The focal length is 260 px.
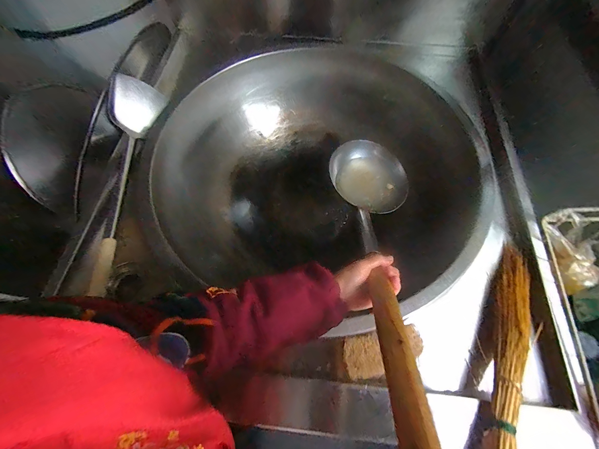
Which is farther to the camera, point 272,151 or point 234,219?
point 272,151

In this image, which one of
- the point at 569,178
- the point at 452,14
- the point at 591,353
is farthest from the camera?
the point at 452,14

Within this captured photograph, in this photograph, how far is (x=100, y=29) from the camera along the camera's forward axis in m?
1.040

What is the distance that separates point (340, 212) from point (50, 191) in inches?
47.77

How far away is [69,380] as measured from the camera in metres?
0.162

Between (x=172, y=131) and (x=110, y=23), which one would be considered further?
(x=110, y=23)

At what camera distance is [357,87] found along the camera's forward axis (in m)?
0.894

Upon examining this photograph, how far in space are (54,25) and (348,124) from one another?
47.59 inches

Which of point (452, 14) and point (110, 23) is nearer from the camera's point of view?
point (452, 14)

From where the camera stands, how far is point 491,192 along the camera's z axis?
609 millimetres

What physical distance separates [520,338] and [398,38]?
940 millimetres

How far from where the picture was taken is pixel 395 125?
0.892 meters

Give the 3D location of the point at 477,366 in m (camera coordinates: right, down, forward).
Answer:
(0.364, 0.289, 0.532)

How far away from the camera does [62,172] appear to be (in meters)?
1.102

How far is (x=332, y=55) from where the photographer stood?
2.864 feet

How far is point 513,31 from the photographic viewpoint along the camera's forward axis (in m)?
0.816

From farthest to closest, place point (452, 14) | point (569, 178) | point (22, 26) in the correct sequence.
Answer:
point (22, 26) → point (452, 14) → point (569, 178)

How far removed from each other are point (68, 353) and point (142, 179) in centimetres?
57.4

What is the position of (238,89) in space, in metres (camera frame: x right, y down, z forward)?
(-0.197, -0.440, 0.851)

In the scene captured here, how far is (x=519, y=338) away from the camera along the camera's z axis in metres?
0.488

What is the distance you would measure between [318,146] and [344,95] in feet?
0.633

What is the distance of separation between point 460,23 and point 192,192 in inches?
40.00

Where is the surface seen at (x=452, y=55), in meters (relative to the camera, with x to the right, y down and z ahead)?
(0.530, -0.585, 0.902)
